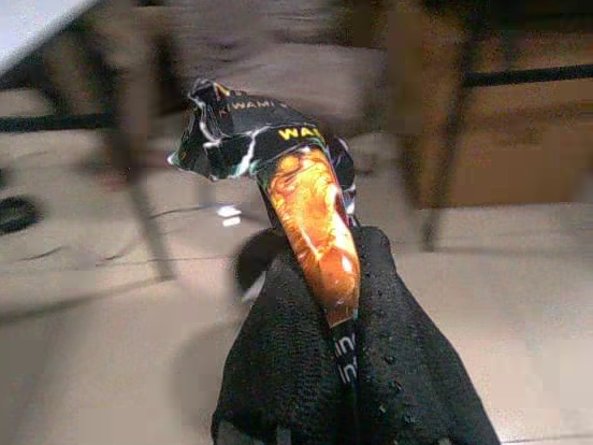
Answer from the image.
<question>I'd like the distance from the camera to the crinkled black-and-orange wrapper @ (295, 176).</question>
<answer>The crinkled black-and-orange wrapper @ (295, 176) sits about 3 in away.</answer>
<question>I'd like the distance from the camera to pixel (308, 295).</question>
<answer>Pixel (308, 295) sits about 3 in away.</answer>
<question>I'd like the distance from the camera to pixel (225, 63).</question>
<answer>Pixel (225, 63) sits about 46 in away.</answer>
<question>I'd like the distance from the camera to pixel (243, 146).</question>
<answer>Pixel (243, 146) sits about 4 in away.</answer>
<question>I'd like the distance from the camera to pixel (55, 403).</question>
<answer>Pixel (55, 403) sits about 37 in away.</answer>
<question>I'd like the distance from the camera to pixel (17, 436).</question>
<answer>Pixel (17, 436) sits about 35 in away.</answer>
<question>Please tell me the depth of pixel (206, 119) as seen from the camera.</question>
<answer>It's about 4 in away.</answer>
